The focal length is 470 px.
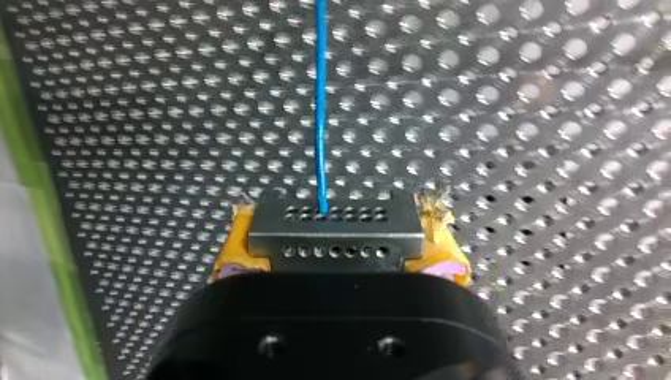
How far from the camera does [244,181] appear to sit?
0.345 meters

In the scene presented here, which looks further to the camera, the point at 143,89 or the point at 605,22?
the point at 143,89

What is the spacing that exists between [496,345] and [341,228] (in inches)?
1.99

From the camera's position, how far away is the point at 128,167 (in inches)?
15.45

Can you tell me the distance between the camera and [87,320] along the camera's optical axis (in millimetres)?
506

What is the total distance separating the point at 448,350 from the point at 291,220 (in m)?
0.059

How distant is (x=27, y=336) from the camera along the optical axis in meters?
0.596

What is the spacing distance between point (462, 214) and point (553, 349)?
3.88 inches

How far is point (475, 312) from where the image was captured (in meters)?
0.082

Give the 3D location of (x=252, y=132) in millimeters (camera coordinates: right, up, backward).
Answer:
(-56, 44, -327)

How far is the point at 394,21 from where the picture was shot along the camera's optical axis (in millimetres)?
260

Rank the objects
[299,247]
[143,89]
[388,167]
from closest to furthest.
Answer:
[299,247] < [388,167] < [143,89]

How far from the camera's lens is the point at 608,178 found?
9.50 inches

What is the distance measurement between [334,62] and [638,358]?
0.243 meters

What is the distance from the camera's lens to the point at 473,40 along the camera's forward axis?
246mm

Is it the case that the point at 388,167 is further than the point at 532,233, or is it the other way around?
the point at 388,167

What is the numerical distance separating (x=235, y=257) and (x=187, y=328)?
0.041 meters

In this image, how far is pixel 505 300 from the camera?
11.40 inches

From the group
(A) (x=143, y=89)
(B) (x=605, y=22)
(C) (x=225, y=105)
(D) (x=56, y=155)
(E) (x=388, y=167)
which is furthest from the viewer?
(D) (x=56, y=155)

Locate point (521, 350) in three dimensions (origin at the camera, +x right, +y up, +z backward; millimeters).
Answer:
(117, -97, -297)

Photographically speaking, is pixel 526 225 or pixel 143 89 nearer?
pixel 526 225

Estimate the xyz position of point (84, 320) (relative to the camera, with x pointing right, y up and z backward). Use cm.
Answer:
(-26.7, -13.4, -51.0)

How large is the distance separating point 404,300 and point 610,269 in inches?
8.80
